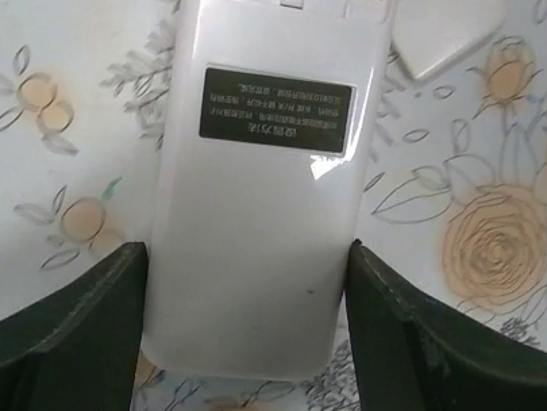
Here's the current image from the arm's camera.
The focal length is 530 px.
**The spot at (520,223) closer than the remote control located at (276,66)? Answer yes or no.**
No

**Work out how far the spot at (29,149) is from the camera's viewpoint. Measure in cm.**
Approx. 13.9 centimetres

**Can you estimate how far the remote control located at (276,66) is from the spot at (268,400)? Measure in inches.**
Approx. 4.0 inches

